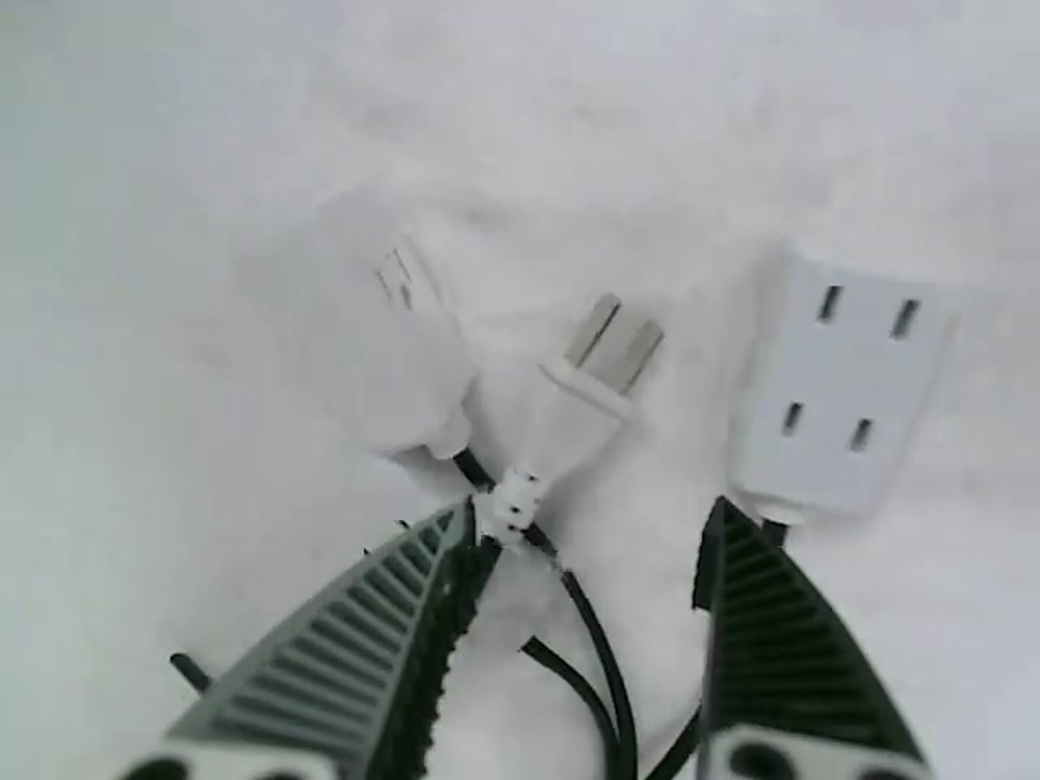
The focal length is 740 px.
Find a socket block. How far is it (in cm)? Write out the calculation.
Position in the image: (837, 390)
Endpoints: (753, 358), (916, 420)
Size in pixels = sqrt((916 - 753)^2 + (420 - 358)^2) = 174 px
Real size ≈ 3.0 cm
Distance = focal length * real size / size in pixels = 740 * 3.0 / 174 = 12.8 cm
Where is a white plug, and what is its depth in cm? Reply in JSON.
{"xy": [585, 381], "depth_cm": 15.1}
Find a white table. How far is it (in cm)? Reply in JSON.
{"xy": [195, 163], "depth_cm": 15.3}
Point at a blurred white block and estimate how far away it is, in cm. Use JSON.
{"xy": [374, 332], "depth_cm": 15.6}
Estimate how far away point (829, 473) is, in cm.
13.7
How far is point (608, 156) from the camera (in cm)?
13.7
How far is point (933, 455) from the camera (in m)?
0.15
